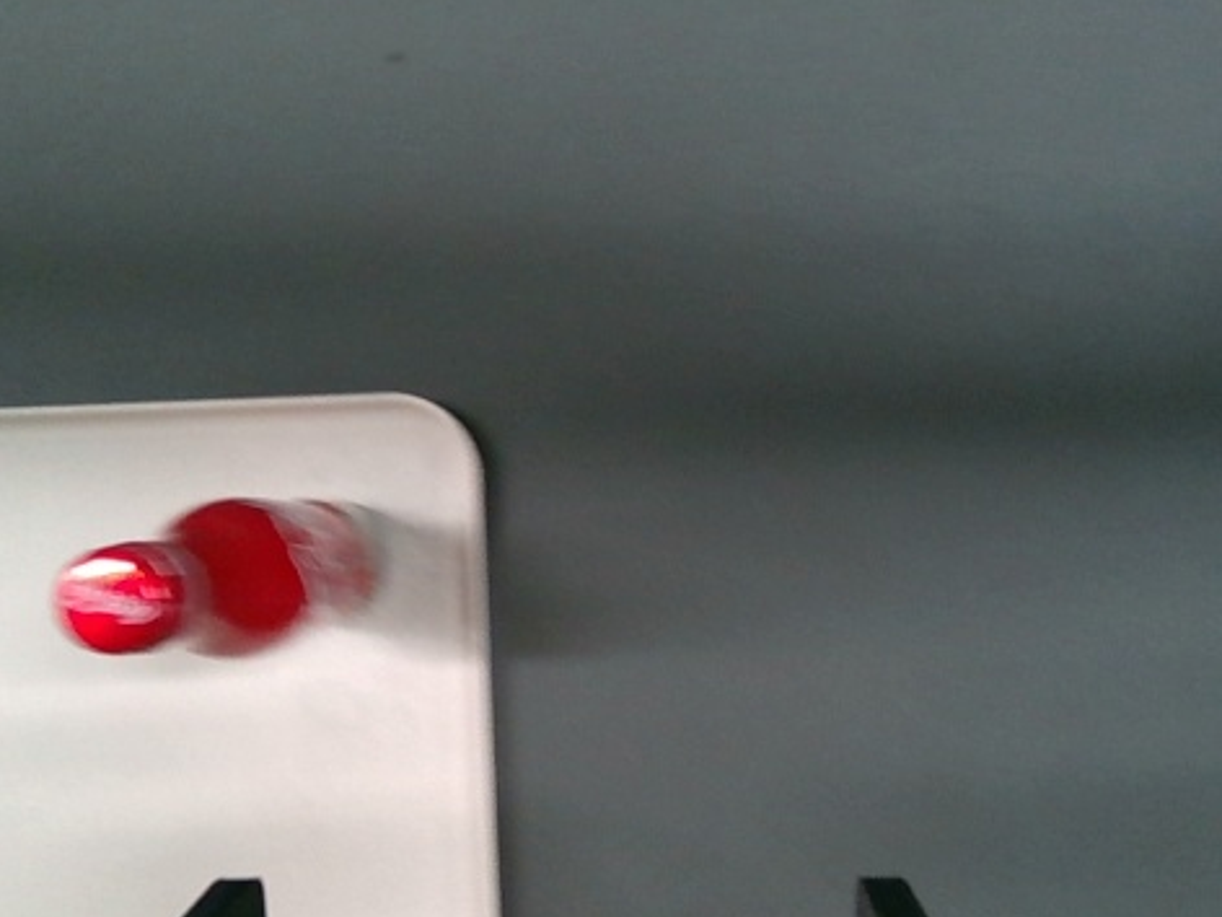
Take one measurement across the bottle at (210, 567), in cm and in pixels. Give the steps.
True size ≈ 4.1 cm
Edge pixels: (192, 511), (238, 652)
Size in the image = sqrt((238 - 192)^2 + (652 - 511)^2) = 148 px
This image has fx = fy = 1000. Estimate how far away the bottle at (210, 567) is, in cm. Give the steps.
Distance = focal length * true size / size in the image = 1000 * 4.1 / 148 = 27.7 cm
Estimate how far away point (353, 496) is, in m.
0.420
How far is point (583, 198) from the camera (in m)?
0.421
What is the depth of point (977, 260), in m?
0.426
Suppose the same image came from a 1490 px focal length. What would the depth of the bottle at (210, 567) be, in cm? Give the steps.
Distance = focal length * true size / size in the image = 1490 * 4.1 / 148 = 41.3 cm
